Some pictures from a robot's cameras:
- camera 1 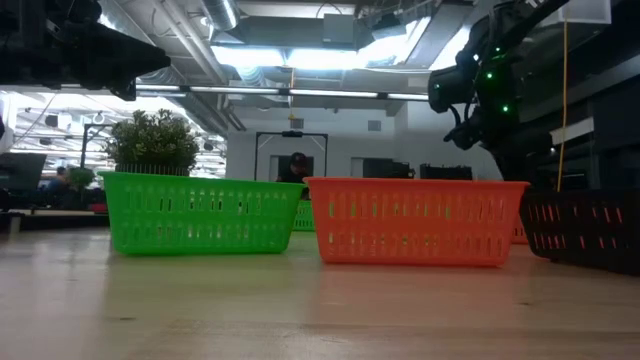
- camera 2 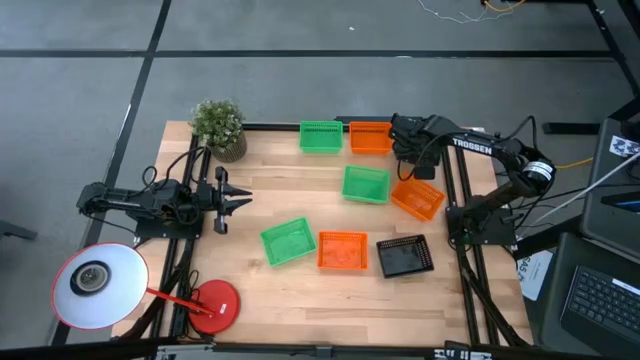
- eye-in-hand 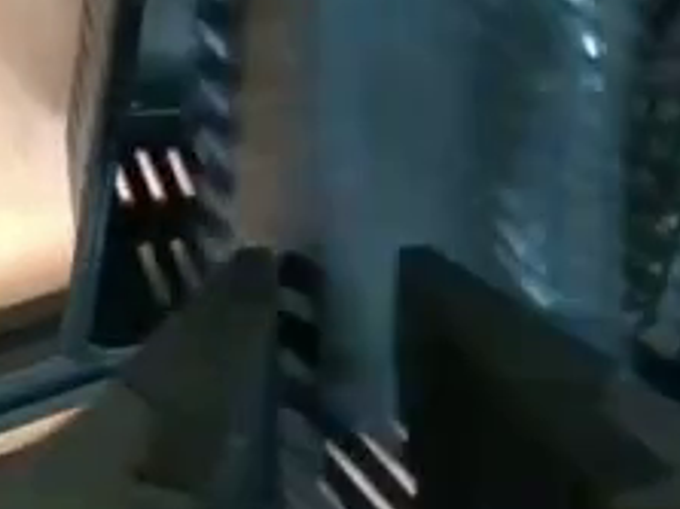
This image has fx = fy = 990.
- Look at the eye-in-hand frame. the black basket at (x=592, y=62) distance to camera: 16.5 centimetres
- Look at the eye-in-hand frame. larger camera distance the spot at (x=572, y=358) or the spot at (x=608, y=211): the spot at (x=608, y=211)
